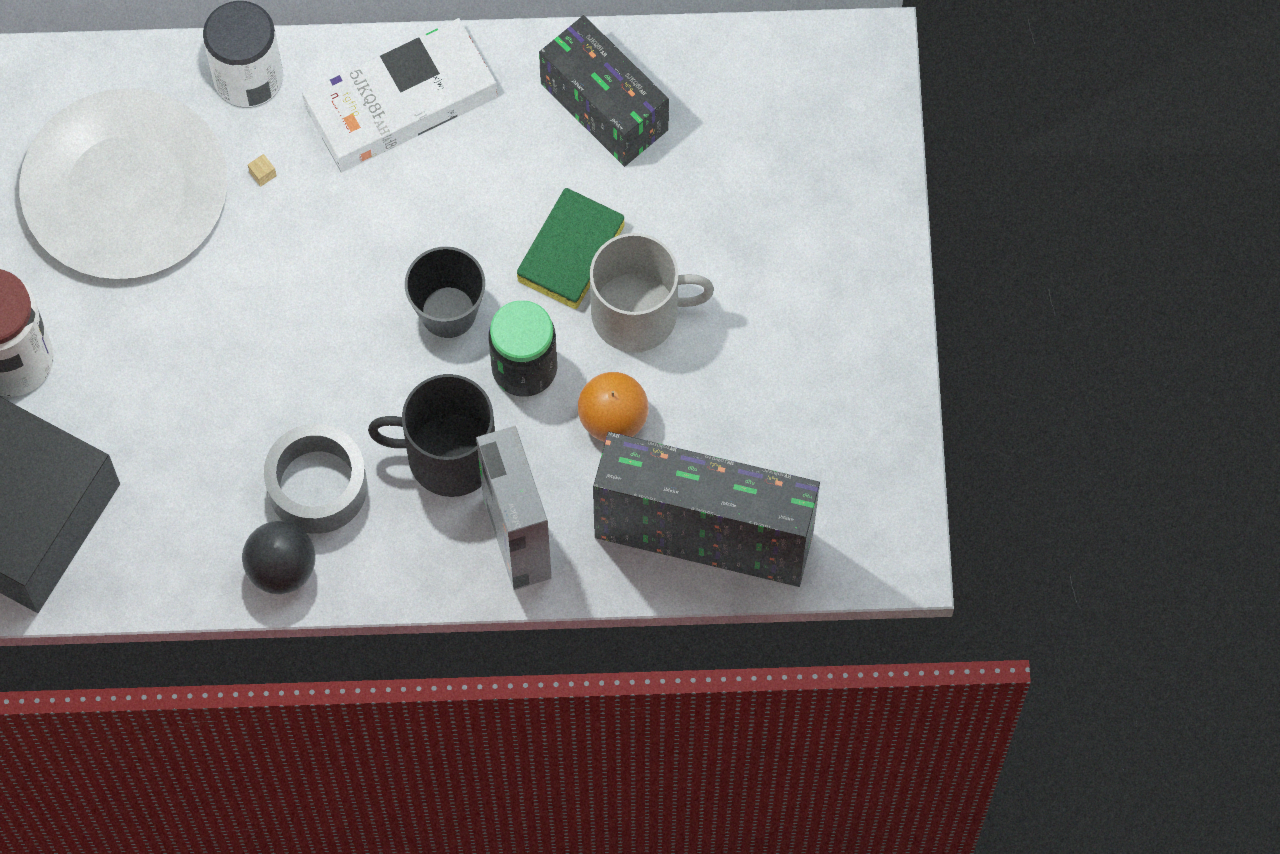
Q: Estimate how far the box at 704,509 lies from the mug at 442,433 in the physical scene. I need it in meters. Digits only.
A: 0.33
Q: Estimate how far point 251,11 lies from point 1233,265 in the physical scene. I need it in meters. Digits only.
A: 1.54
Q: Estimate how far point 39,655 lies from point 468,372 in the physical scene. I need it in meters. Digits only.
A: 1.06
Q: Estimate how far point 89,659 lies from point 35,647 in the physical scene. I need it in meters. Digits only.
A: 0.07
